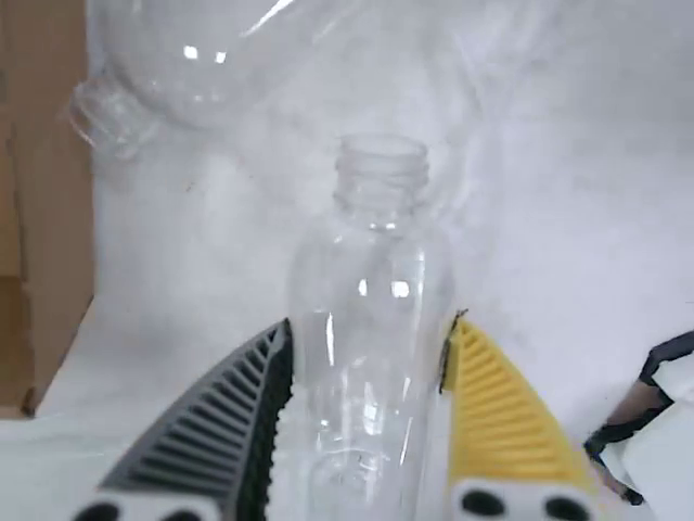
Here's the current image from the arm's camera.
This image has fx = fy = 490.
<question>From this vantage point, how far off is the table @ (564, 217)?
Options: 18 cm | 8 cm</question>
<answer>18 cm</answer>
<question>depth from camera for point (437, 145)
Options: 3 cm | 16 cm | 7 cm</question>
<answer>16 cm</answer>
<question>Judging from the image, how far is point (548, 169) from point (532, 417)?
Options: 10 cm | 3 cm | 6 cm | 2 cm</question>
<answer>10 cm</answer>
